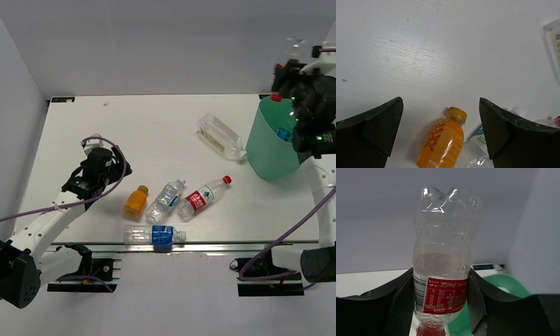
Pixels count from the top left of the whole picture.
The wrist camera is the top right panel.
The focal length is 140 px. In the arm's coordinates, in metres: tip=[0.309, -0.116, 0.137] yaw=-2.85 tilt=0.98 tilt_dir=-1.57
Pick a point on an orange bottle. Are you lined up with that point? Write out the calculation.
Orange bottle: at (443, 143)
Spot straight below the gripper: (417, 96)
Offset right in the picture ≈ 0.031 m
Offset up in the picture ≈ -0.075 m
Picture right, in the arm's axes = (cos(yaw), sin(yaw)) = (cos(-2.85), sin(-2.85)) = (-0.958, -0.287)
Picture up, in the arm's axes = (-sin(yaw), cos(yaw)) = (0.287, -0.958)
Move = offset right × picture right + offset up × picture up = 0.031 × (-0.958, -0.287) + (-0.075) × (0.287, -0.958) = (-0.051, 0.063) m
New position = tip + move = (0.309, -0.116) + (-0.051, 0.063) = (0.258, -0.053) m
Length of the move = √((-0.051)² + 0.063²) = 0.081 m
Lined up (within 0.02 m)? 0.081 ≥ 0.02, so no
